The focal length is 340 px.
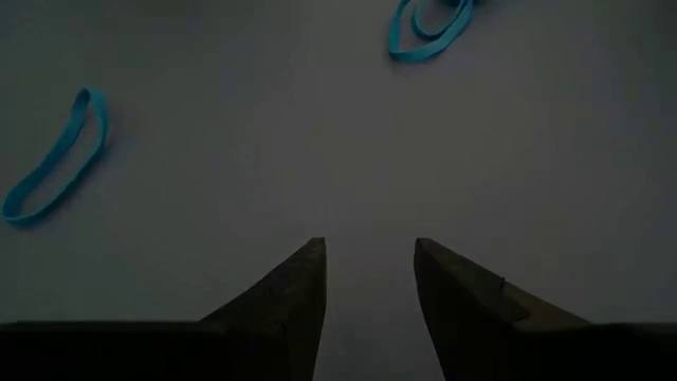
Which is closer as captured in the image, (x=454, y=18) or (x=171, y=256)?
(x=171, y=256)

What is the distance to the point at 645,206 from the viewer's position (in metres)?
0.146

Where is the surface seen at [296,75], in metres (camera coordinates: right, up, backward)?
(-0.025, 0.067, -0.197)

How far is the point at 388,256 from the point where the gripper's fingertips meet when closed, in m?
0.036

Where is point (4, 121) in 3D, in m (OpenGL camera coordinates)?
(-0.192, 0.040, -0.195)

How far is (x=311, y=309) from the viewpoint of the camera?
7.7 cm

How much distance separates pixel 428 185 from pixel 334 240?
0.164 ft

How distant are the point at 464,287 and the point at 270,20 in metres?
0.213

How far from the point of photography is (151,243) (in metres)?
0.152

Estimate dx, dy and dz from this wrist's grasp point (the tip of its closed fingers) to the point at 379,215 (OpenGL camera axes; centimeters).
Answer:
(0.7, 0.8, -4.3)

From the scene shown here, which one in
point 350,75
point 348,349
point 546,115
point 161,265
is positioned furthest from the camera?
point 350,75

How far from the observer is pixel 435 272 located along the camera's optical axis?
0.087 metres

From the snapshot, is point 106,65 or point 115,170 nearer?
point 115,170

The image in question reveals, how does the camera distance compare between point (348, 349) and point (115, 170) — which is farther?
point (115, 170)

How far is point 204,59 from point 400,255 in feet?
0.544

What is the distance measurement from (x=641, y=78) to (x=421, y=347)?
0.599ft

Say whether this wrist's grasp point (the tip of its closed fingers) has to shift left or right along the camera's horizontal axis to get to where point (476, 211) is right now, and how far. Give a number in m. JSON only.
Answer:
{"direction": "right", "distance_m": 0.049}

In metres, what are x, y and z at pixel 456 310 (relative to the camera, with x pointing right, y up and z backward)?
(0.026, -0.026, -0.076)

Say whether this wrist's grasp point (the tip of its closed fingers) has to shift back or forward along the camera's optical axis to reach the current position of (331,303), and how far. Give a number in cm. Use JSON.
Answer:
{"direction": "forward", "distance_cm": 2.6}

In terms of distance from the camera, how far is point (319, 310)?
0.089 meters

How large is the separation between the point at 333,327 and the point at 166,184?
0.105 metres

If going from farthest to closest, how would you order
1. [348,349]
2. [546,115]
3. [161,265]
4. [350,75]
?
[350,75] → [546,115] → [161,265] → [348,349]

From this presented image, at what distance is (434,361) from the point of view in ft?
0.403

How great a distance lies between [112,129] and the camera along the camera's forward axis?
0.187 m

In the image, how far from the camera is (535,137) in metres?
0.166

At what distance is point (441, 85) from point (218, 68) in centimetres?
13.0

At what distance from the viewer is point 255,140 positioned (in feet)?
0.579
